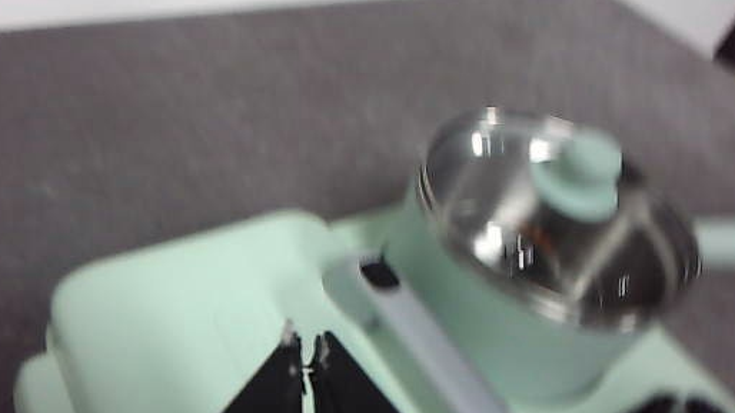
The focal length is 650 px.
Q: How far does the TCP still need to travel forward to reach the level of the mint-green griddle at 160,327 (cm)? A rough figure will do.
A: I'd say 17 cm.
Q: How far do the fingertips need to slide left or right to match up with the mint-green griddle at 160,327 (cm)? A rough figure will do.
A: 7 cm left, more or less.
